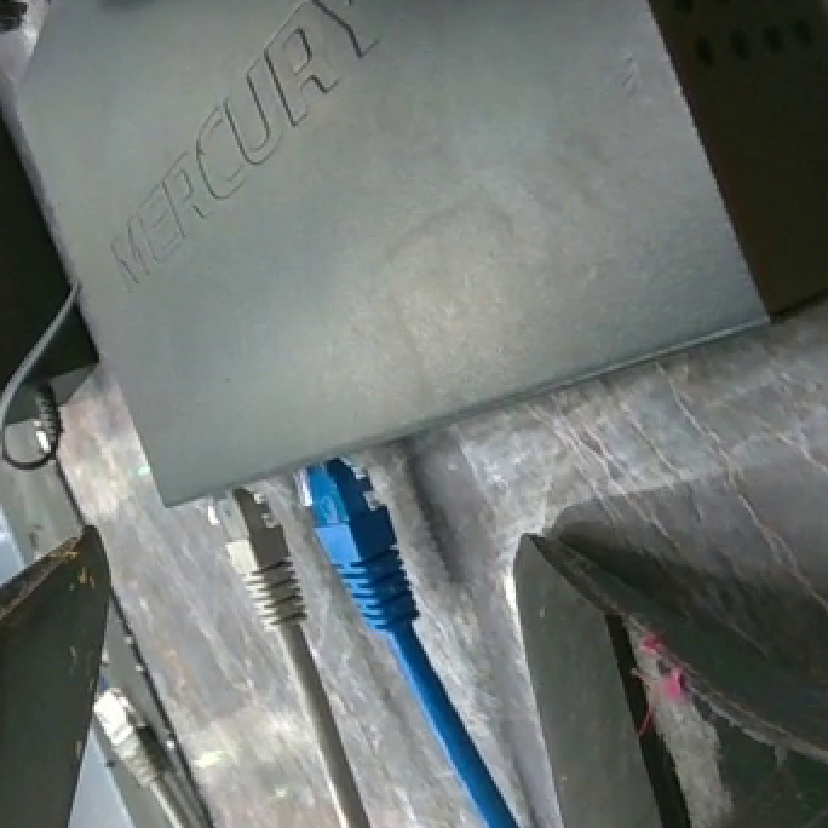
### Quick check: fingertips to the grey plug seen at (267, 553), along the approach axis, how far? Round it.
Roughly 3 centimetres.

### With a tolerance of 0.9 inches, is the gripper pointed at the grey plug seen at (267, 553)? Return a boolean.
False

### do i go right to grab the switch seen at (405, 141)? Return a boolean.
True

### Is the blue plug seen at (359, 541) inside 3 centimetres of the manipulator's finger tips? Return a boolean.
True

